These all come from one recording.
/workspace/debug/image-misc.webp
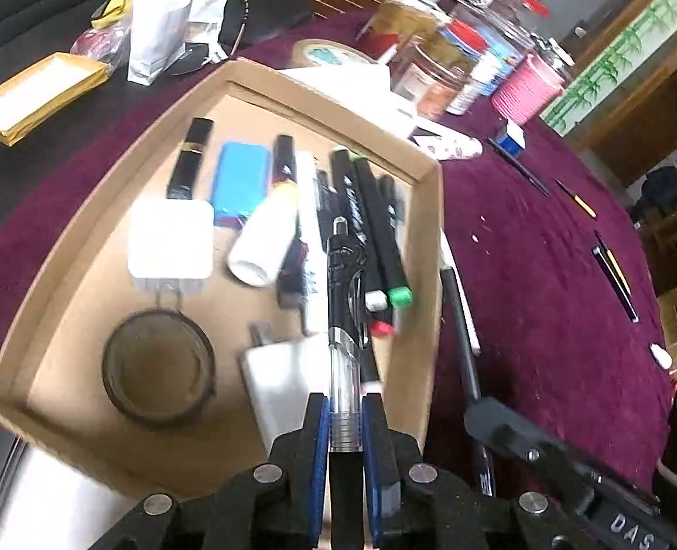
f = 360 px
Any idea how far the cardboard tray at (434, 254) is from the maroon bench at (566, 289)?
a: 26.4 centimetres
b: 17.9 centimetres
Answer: a
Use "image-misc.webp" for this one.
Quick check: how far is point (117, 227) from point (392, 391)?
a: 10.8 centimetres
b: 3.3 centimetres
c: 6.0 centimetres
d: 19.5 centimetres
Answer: d
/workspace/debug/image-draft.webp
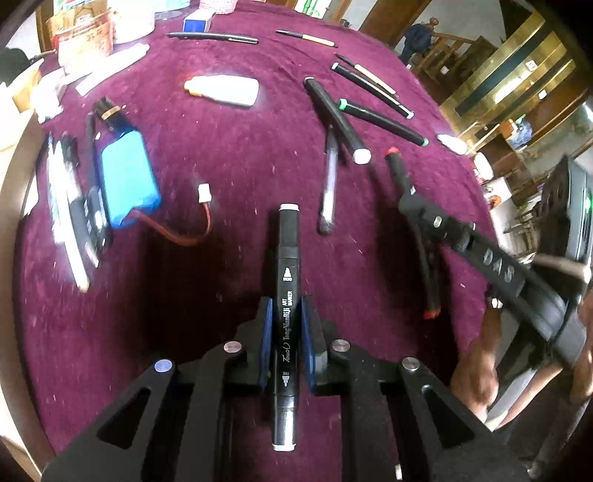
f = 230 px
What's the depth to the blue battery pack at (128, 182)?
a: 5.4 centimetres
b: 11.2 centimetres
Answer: b
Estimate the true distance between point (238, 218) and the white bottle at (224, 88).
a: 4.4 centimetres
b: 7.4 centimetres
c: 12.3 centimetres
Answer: c
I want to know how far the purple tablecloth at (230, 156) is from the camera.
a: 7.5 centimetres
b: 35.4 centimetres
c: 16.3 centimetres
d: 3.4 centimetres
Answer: c
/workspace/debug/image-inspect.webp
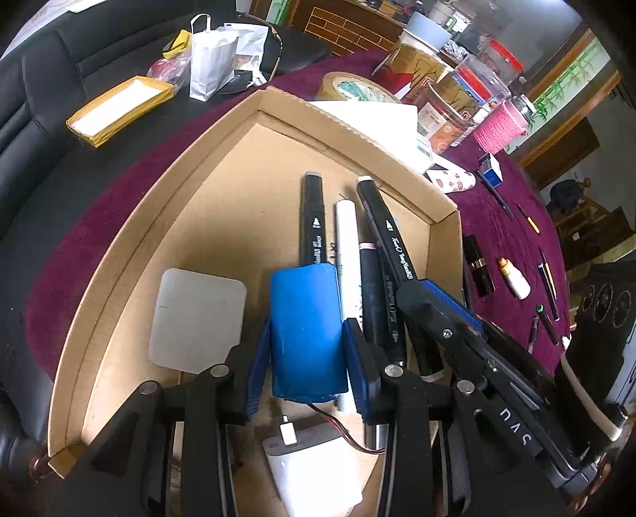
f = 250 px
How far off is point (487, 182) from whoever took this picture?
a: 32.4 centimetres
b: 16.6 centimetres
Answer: a
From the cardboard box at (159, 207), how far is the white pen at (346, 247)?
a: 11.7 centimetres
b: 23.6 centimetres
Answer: a
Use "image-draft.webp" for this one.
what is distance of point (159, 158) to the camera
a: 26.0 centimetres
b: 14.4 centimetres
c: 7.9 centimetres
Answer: b
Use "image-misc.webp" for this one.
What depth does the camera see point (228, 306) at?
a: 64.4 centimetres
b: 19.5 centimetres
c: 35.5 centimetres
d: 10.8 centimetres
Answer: b
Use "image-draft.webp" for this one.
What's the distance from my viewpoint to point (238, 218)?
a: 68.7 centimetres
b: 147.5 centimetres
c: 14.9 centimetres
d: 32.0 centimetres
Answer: c
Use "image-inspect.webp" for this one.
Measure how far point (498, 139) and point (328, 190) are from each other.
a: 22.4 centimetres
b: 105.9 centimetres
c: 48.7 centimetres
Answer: c
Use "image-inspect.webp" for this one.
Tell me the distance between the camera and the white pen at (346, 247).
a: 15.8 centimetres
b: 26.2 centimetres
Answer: a
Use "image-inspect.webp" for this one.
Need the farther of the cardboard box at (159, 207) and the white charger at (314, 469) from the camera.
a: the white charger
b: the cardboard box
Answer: b
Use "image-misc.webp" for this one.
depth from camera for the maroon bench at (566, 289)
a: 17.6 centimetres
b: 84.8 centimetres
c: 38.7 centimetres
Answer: c
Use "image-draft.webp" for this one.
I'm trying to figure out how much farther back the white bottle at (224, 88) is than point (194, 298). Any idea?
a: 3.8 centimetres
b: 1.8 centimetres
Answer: a
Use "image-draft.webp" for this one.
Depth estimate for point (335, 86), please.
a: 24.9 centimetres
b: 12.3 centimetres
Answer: a
